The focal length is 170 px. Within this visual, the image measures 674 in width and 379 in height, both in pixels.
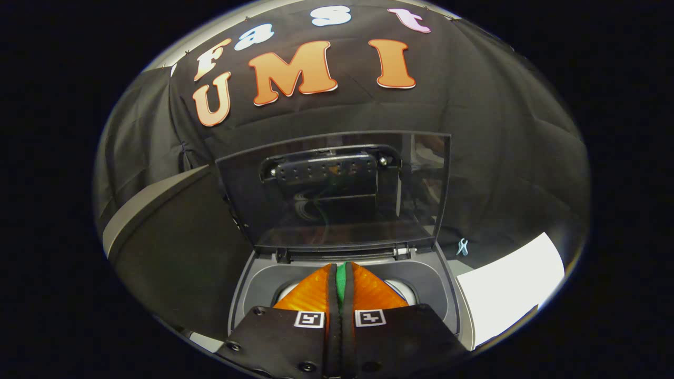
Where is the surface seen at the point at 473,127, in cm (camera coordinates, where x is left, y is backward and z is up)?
(-66.5, -59.5, 37.9)

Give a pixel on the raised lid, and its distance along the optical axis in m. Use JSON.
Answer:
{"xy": [337, 189], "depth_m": 0.263}

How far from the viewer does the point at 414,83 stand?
54.0cm

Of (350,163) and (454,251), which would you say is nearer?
(350,163)

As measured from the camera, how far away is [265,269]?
0.955 ft

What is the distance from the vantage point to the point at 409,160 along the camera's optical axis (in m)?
0.243

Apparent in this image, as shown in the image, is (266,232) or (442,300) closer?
(442,300)

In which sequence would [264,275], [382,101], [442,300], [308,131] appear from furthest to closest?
[308,131]
[382,101]
[264,275]
[442,300]

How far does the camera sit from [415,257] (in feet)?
0.932

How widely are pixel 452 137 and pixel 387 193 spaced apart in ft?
2.198

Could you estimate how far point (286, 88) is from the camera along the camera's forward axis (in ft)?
1.897

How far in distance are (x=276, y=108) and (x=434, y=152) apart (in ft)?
2.288

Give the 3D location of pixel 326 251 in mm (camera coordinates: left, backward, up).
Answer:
(31, -326, -138)

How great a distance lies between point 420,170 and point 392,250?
188mm

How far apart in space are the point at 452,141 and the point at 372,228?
0.698 meters

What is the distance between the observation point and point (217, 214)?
26.8 centimetres

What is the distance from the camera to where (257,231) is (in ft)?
1.014

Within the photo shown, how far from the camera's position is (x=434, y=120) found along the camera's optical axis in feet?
2.045
